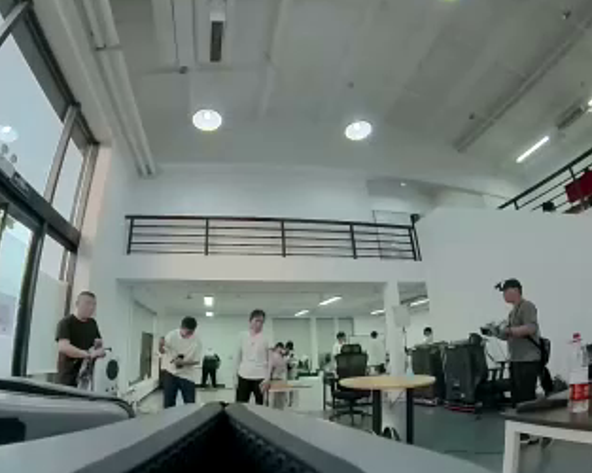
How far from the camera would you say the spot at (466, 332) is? 4.61 meters.
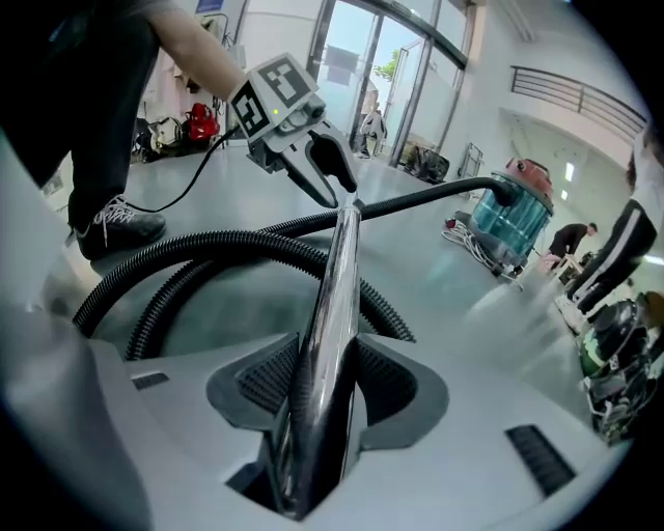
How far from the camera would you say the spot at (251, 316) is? 0.19 meters.
